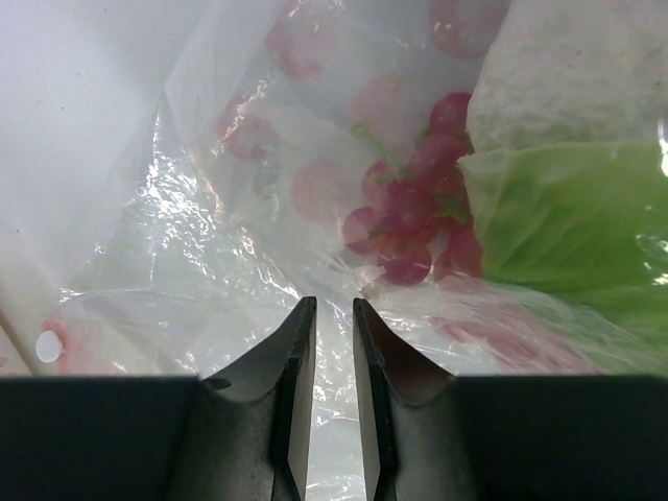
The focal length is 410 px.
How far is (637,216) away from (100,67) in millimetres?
209

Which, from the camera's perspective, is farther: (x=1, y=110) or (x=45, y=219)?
(x=45, y=219)

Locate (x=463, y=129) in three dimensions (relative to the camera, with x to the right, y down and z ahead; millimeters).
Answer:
(46, -46, 149)

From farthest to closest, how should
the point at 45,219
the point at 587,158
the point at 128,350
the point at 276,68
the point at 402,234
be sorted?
the point at 128,350
the point at 45,219
the point at 402,234
the point at 276,68
the point at 587,158

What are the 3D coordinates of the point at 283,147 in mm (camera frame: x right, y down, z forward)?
(-22, -43, 164)

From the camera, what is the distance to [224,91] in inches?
6.32

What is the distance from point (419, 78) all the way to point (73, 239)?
0.191 m

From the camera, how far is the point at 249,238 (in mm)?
187

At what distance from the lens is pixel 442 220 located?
0.548 feet

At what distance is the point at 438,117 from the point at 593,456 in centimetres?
13.3

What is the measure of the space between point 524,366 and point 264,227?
0.129 m

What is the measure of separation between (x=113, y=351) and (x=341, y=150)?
0.187 m

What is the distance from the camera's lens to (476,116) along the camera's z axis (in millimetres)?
144

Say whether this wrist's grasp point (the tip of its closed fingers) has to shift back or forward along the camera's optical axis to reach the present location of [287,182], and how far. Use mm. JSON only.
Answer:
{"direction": "forward", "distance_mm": 20}

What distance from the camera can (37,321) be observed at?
250mm

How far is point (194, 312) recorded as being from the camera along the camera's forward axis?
21.3cm

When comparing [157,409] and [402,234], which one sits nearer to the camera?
[157,409]

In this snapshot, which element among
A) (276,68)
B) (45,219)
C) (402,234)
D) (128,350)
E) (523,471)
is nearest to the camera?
(523,471)

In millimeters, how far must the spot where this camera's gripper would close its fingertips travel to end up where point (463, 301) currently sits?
61

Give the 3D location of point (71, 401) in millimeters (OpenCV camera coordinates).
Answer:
(-22, 12, 33)

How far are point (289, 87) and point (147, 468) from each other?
14.7cm

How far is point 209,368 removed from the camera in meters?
0.227

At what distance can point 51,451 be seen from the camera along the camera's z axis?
0.100 feet

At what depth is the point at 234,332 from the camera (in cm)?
21.1

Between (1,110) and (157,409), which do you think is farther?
(1,110)

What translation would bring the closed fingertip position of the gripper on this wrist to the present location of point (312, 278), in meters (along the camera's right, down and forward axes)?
(-0.010, -0.009, 0.038)

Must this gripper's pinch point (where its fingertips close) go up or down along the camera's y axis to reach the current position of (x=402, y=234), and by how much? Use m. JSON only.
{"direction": "up", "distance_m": 0.028}
